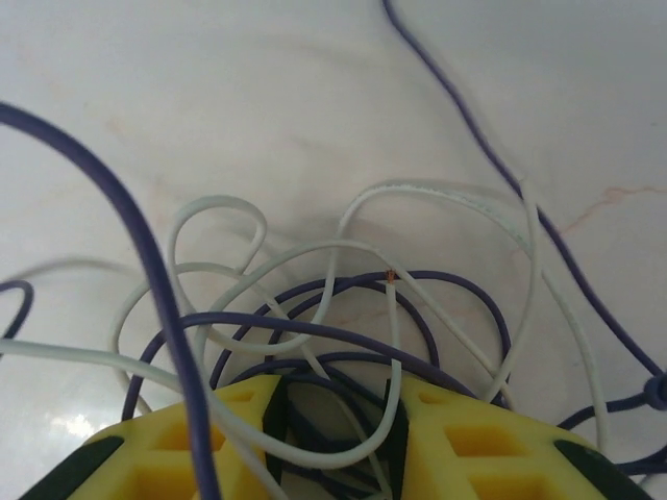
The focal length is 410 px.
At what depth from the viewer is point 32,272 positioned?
0.312 ft

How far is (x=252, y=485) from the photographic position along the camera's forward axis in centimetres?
6.4

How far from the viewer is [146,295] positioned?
9.6 centimetres

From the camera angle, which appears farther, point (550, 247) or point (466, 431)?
point (550, 247)

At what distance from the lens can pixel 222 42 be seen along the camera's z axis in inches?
3.77

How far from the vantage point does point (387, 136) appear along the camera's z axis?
96 mm

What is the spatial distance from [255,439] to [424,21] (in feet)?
0.314

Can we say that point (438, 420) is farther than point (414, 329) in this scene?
No

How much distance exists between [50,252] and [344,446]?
8.2cm

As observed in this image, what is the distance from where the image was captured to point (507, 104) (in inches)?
3.78

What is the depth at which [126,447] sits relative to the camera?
6.2 cm

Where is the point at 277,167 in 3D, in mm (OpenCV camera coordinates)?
(-13, -19, 96)

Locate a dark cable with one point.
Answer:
(448,279)

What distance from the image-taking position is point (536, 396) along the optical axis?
0.096 meters

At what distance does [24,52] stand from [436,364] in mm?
121

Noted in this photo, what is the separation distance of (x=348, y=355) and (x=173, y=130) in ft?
0.217

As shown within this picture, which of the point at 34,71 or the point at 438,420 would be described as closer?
the point at 438,420

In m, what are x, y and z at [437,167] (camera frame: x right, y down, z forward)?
(0.025, -0.019, 0.096)
